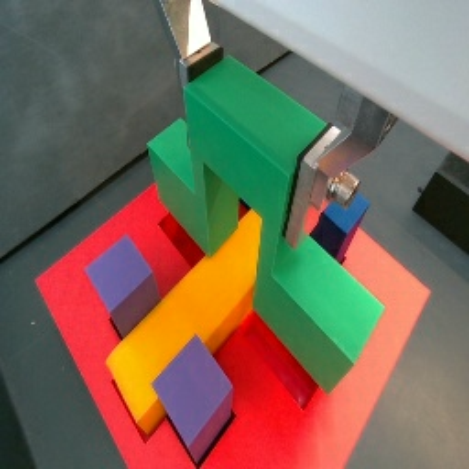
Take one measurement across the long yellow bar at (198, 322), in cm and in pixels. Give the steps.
Real span ≈ 4.9 cm
Edge pixels: (165, 295), (223, 342)
Span in pixels = √((223 - 165)² + (342 - 295)²) = 75 px
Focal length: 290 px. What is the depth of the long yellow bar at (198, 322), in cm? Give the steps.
Distance from the camera = focal length · real span / span in pixels = 290 · 4.9 / 75 = 18.9 cm
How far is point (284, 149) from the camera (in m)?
0.117
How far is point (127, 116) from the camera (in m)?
0.352
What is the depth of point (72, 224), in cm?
32.2
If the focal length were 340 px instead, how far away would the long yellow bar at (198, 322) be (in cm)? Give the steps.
Distance from the camera = focal length · real span / span in pixels = 340 · 4.9 / 75 = 22.2 cm
